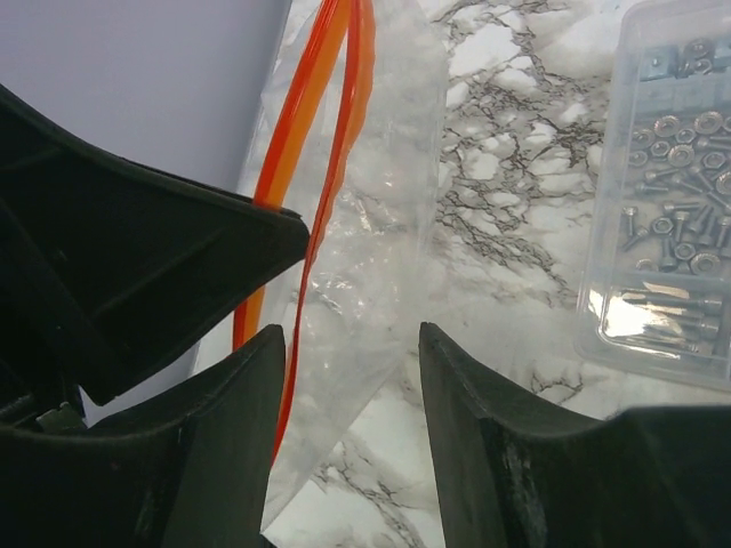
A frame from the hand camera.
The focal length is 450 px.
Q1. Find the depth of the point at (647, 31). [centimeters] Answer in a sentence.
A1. From the viewpoint of this photo, the point at (647, 31) is 27.5 cm away.

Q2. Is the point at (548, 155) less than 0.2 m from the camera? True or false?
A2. False

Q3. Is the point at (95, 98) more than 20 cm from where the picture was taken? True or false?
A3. True

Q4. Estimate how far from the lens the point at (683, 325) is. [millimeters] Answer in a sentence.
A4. From the lens, the point at (683, 325) is about 240 mm away.

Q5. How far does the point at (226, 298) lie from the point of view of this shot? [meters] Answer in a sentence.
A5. The point at (226, 298) appears at a camera distance of 0.145 m.

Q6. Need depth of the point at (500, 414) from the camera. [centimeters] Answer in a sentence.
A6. The depth of the point at (500, 414) is 7.4 cm.

